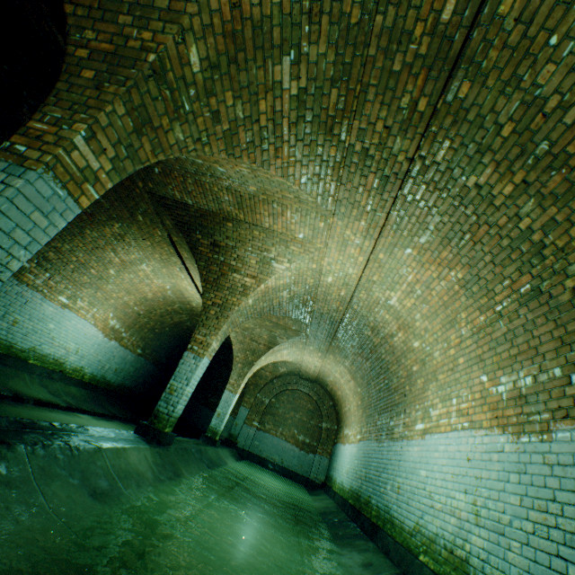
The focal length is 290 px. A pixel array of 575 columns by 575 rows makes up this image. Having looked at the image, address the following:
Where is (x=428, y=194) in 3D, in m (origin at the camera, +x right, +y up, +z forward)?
(1.89, 1.25, 3.87)

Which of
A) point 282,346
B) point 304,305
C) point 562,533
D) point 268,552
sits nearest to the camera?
point 562,533

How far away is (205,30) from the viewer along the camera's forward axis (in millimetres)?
2549

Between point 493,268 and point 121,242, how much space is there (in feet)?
29.2

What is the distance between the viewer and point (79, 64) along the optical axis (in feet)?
8.39

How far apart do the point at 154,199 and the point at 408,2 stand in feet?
18.8

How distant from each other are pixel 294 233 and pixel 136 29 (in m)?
3.73

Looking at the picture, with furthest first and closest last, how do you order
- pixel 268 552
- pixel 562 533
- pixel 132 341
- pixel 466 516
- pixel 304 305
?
pixel 132 341 > pixel 304 305 > pixel 268 552 > pixel 466 516 > pixel 562 533

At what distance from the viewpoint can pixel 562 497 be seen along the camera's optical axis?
2.32m

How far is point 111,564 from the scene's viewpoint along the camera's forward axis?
2.13 meters

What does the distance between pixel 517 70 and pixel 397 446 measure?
632 centimetres

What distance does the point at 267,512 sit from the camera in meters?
6.39

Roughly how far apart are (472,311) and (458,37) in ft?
10.4

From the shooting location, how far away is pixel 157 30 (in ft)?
8.11

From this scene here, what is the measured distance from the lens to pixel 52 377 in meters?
8.73

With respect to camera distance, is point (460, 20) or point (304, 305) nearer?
point (460, 20)

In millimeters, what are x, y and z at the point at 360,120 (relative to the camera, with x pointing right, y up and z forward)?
(862, 1962, 3385)

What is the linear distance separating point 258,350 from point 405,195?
8.49 metres

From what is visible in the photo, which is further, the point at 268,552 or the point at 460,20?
the point at 268,552

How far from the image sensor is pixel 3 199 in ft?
6.48

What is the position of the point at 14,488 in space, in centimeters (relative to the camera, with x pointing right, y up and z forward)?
(-209, -154, 220)

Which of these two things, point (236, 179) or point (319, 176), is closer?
point (319, 176)

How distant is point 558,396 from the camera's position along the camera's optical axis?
263cm
